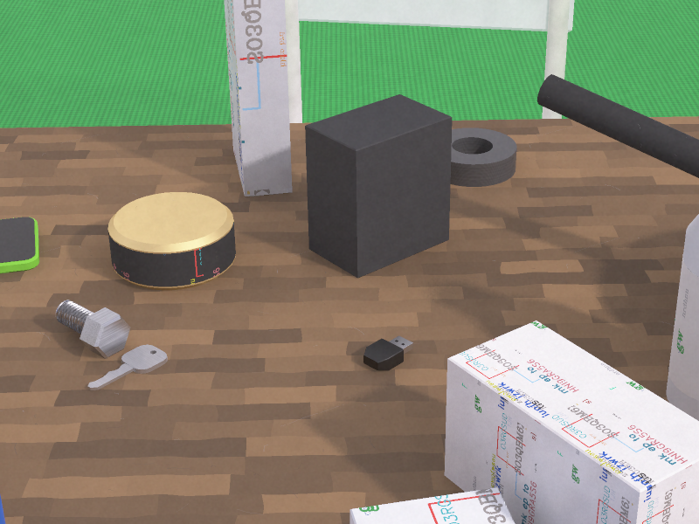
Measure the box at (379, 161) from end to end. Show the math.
True size ~ 11.4 cm
Opposite edges: (377, 101), (383, 267)
Apparent size = sqrt((383 - 377)**2 + (267 - 101)**2) = 166 px
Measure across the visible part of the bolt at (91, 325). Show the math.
True size ~ 2.2 cm
Opposite edges: (83, 342), (99, 310)
Apparent size = sqrt((99 - 83)**2 + (342 - 310)**2) = 36 px
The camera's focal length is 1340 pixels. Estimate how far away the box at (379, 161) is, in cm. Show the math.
Distance = focal length * true size / apparent size = 1340 * 11.4 / 166 = 92.0 cm
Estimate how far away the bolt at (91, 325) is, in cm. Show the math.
Distance = focal length * true size / apparent size = 1340 * 2.2 / 36 = 81.9 cm
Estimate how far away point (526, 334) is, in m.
0.696
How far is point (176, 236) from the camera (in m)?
0.883
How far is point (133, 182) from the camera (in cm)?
103.5
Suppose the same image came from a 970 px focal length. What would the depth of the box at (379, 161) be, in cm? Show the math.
Distance = focal length * true size / apparent size = 970 * 11.4 / 166 = 66.6 cm
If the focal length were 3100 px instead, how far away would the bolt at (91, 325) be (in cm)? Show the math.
Distance = focal length * true size / apparent size = 3100 * 2.2 / 36 = 189.4 cm
